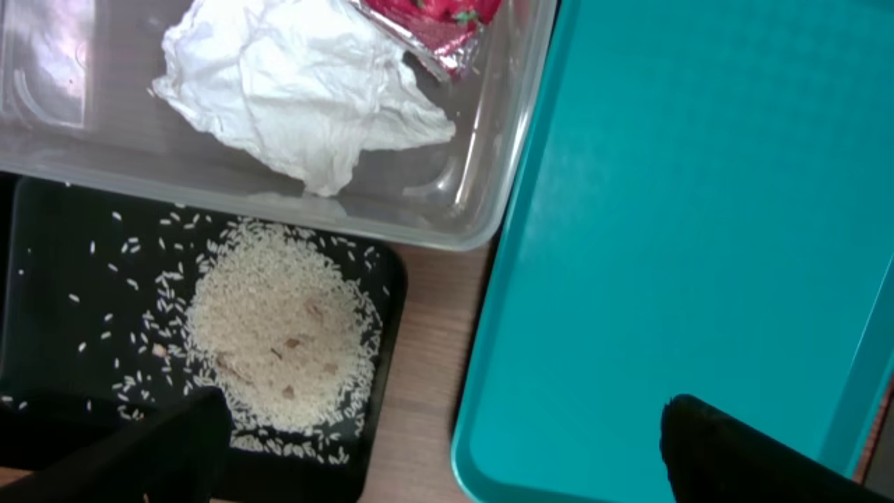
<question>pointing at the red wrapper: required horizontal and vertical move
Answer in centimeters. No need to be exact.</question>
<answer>1 centimeter left; 8 centimeters up</answer>
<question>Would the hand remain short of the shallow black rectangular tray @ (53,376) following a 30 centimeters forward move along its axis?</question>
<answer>no</answer>
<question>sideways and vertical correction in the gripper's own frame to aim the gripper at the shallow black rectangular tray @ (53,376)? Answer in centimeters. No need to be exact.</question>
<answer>27 centimeters left and 14 centimeters down</answer>
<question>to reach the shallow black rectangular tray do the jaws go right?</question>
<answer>no</answer>
